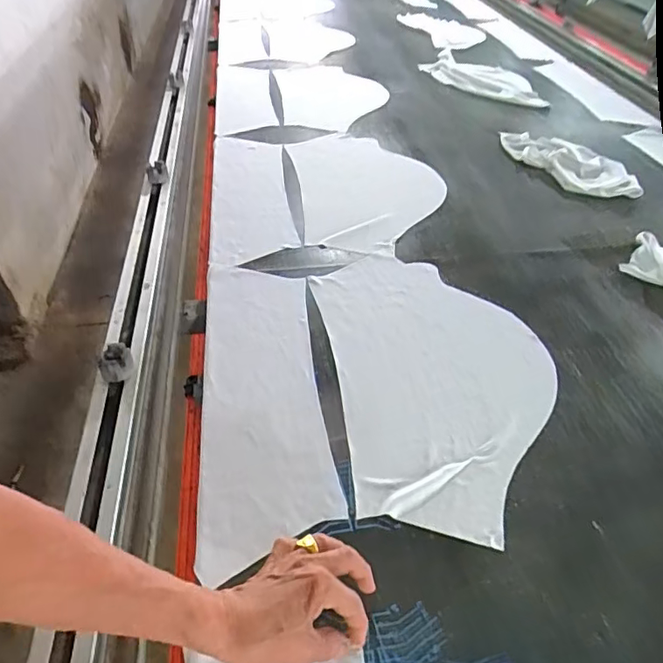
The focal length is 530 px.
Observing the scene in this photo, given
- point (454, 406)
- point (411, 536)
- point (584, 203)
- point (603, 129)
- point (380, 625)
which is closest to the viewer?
point (380, 625)

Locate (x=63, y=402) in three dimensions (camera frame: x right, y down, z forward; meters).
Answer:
(-0.810, 0.215, 1.603)

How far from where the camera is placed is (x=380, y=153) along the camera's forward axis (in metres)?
1.223

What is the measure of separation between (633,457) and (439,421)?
232mm

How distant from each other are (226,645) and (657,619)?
15.17 inches

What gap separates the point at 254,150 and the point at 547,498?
93.2 cm

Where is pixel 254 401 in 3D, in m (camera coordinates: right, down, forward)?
(-0.096, 0.087, 0.659)

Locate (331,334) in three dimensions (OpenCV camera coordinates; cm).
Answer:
(0.1, 0.4, 73.7)

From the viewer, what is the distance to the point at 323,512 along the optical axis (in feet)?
1.761

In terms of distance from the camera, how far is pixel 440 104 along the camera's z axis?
5.047 ft

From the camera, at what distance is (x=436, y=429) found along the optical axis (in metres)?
0.622

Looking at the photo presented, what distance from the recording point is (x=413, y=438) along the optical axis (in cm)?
61.0

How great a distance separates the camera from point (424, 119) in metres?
1.446

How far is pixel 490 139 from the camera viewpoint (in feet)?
4.380

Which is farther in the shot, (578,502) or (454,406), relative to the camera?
(454,406)

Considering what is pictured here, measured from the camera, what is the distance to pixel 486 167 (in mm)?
1224

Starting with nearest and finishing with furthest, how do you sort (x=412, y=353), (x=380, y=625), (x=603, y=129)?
1. (x=380, y=625)
2. (x=412, y=353)
3. (x=603, y=129)

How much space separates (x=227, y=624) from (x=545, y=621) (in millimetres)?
288

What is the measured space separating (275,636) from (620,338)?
654 mm

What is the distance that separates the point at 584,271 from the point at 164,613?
81.6cm

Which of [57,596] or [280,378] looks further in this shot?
[280,378]

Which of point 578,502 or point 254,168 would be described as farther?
point 254,168

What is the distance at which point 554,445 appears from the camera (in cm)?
61.1
